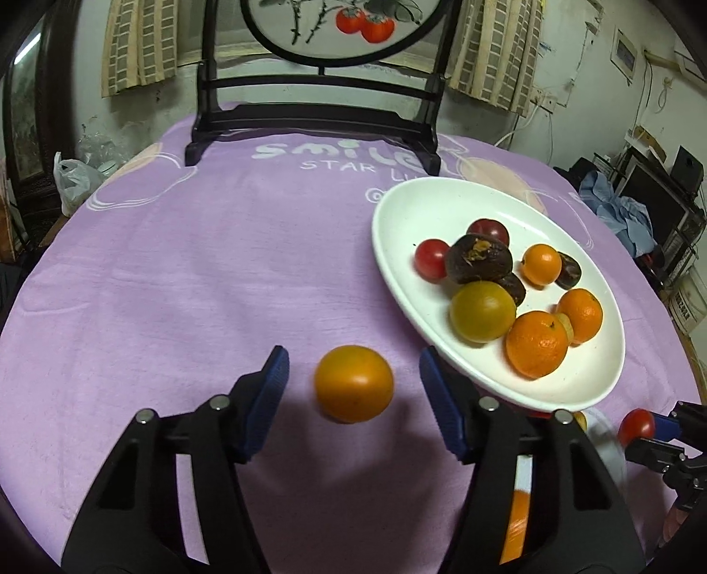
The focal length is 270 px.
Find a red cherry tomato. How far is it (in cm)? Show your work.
Pixel: (431, 252)
Edges: (428, 280), (433, 239)
Apparent size = sqrt((433 - 428)^2 + (280 - 239)^2) = 41 px
Actual size ≈ 3.0 cm
Distance = focal length * actual size / apparent size = 270 * 3.0 / 41 = 19.8 cm
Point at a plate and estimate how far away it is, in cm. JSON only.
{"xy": [425, 208], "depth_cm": 24.6}
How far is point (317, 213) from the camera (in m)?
0.234
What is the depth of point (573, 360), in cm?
15.7
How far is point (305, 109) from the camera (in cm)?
33.8
